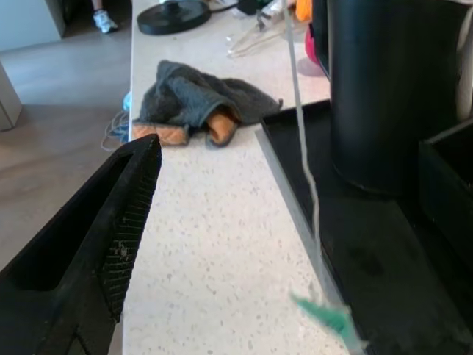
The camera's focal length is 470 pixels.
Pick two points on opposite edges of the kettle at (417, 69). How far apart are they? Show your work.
True size ≈ 12.5 cm
Endpoints: (323, 67), (472, 71)
Size in the image = √((472 - 323)² + (71 - 67)²) = 149 px
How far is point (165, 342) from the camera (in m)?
0.343
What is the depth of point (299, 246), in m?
0.404
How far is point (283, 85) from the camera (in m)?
0.641
